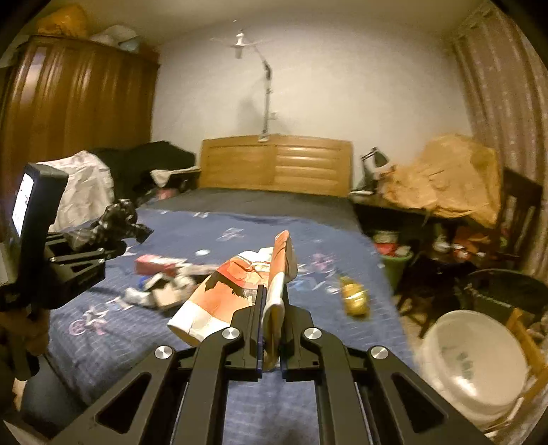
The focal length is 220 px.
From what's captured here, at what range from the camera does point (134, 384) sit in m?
0.045

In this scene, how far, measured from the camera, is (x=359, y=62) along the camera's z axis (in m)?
1.573

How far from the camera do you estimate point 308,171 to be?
1897mm

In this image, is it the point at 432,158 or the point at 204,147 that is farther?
the point at 204,147

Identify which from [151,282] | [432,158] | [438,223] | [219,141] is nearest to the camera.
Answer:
[151,282]

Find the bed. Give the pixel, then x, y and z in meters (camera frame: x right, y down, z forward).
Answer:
[307,401], at (0.040, 0.204, 0.185)

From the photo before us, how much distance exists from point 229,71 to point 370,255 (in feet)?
7.382

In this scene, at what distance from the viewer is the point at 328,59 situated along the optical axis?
64.49 inches

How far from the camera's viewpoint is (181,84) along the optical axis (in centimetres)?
201.6

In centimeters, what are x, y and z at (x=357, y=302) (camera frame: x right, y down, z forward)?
(15.3, 14.3, 35.5)

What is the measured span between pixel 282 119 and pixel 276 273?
81.31 inches

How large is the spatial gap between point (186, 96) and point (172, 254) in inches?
87.40

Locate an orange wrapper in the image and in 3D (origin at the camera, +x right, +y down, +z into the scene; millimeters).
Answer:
(236,288), at (-23, 40, 127)

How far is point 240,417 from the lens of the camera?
0.162 m

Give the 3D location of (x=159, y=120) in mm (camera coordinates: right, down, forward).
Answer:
(-1388, -1277, 2187)

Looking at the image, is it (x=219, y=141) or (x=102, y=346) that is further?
(x=219, y=141)

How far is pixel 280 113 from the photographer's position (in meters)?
1.895

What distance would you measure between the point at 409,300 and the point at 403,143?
1386 mm

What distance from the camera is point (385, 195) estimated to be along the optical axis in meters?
1.541
